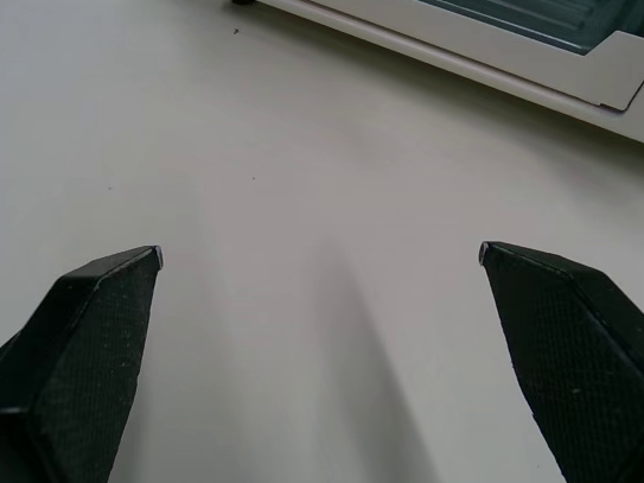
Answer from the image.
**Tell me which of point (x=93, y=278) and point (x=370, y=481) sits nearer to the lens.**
Point (x=93, y=278).

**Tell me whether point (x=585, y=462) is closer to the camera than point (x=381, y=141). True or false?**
True.

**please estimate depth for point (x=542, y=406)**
81 mm.

